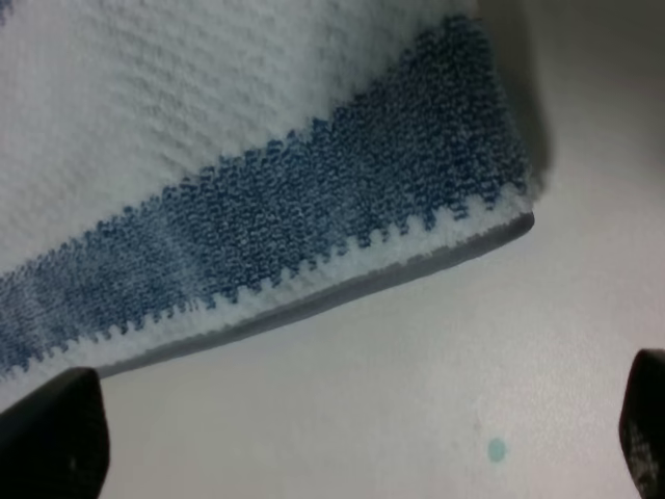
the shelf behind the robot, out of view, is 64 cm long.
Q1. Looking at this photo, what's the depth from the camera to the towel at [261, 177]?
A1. 215 mm

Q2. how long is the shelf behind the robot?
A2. the shelf behind the robot is 64 cm long.

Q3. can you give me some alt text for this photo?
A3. a white towel with a blue stripe lies on a pale surface between two dark gripper fingers.

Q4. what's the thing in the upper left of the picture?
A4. a striped towel

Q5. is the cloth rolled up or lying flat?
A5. lying flat

